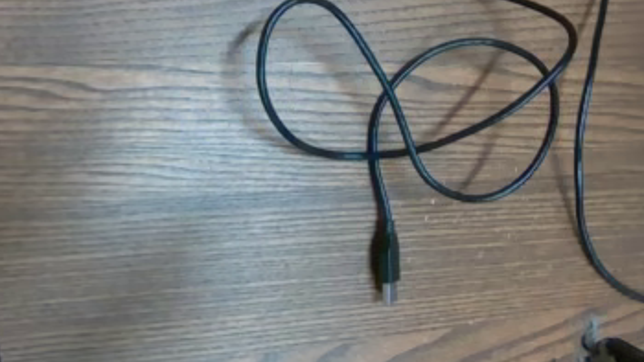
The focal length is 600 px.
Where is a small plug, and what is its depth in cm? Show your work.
Position in the image: (385, 243)
Endpoints: (386, 223), (386, 304)
Size in pixels = 304 − 223 = 81 px
Physical size ≈ 4.9 cm
Depth = focal length × physical size ÷ size in pixels = 600 × 4.9 ÷ 81 = 36.3 cm
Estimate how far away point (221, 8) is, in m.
0.335
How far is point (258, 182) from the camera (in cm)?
33.7
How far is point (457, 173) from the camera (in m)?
0.376
